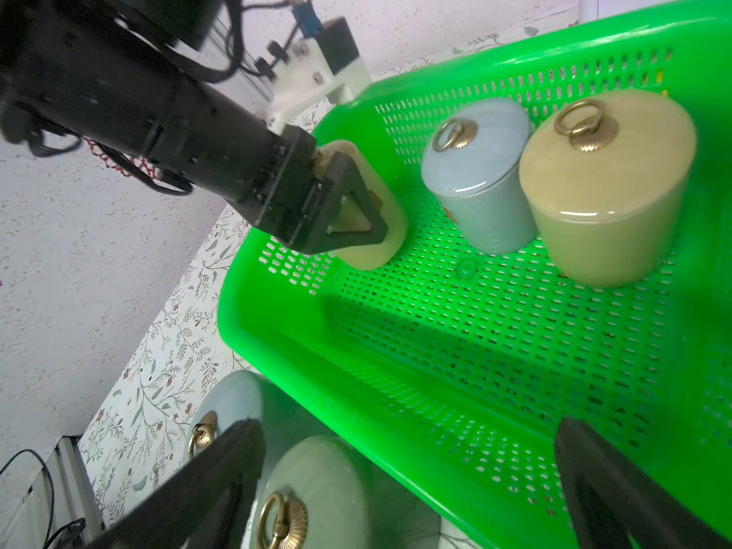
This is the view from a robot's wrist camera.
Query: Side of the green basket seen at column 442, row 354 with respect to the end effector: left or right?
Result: Going by the photo, right.
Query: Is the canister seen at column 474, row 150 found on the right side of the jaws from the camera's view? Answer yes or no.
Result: Yes
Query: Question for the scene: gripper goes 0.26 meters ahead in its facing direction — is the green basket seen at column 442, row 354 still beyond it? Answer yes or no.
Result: No
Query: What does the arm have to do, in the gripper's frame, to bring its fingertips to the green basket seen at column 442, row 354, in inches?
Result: You'd move 1.0 inches right, 3.7 inches down and 5.4 inches forward.
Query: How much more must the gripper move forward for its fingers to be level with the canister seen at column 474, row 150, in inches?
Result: 6.3 inches or so.
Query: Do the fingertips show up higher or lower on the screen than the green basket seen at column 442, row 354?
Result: The fingertips are lower in the image.
